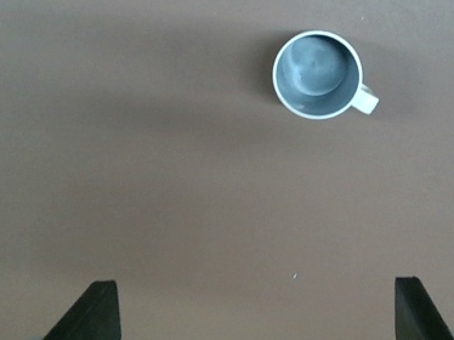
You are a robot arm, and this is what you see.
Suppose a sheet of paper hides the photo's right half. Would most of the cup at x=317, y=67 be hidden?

yes

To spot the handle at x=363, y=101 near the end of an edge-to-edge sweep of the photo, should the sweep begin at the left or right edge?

left

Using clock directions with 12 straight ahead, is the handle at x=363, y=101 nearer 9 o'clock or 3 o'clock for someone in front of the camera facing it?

9 o'clock

